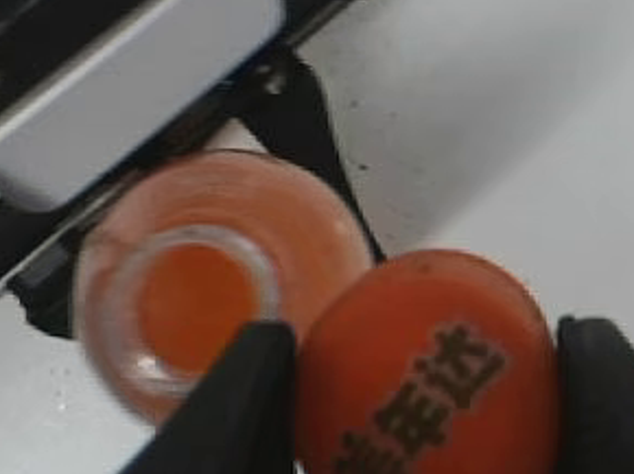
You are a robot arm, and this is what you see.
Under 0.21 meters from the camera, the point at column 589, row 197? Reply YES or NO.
NO.
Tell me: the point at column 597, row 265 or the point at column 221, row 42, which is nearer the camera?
The point at column 221, row 42.
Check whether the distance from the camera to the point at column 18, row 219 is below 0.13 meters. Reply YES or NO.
NO.
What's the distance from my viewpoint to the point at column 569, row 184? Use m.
About 0.412 meters.
